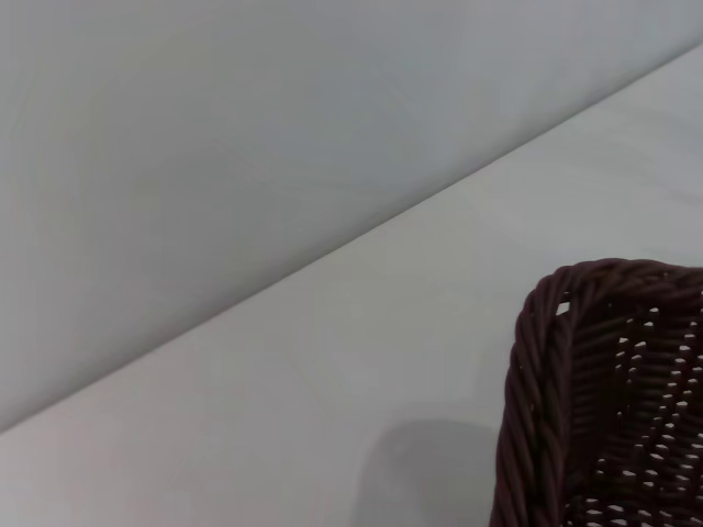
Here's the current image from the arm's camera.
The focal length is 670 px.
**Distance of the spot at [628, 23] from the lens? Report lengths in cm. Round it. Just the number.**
55

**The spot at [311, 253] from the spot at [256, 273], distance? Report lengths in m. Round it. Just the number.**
0.04

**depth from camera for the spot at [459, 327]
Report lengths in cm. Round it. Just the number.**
38

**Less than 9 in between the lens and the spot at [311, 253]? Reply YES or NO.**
NO

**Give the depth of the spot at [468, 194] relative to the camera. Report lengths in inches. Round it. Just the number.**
19

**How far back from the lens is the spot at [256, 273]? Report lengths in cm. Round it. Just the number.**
41

